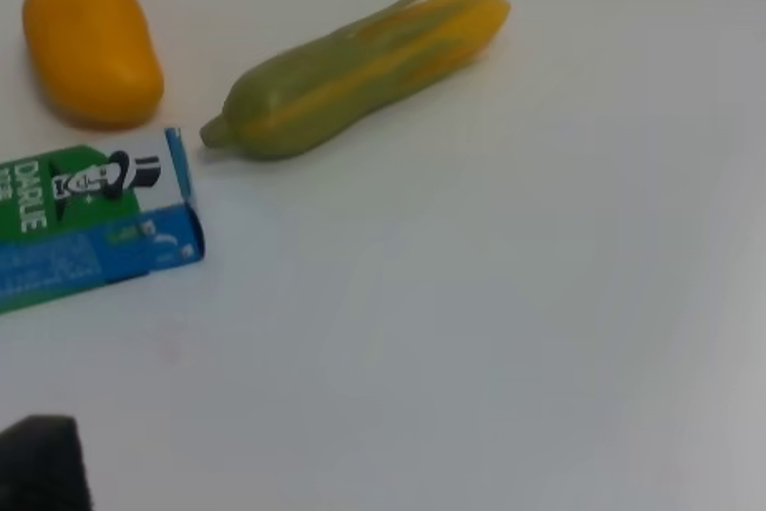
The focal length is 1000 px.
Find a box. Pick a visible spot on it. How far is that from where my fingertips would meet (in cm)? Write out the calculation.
Where the fingertips would meet: at (524, 496), depth ≈ 12.0 cm
Box: at (78, 218), depth ≈ 46.5 cm
Forward = object depth - fingertip depth = 46.5 - 12.0 = 34.5 cm
Right of the fingertips ≈ -19.2 cm
Down from the fingertips ≈ -4.1 cm
Distance = √(forward² + right² + down²) = √(34.5² + (-19.2)² + (-4.1)²) = 39.7 cm
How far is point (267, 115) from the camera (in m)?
0.519
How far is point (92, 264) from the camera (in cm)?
47.8
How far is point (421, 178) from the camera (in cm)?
54.6
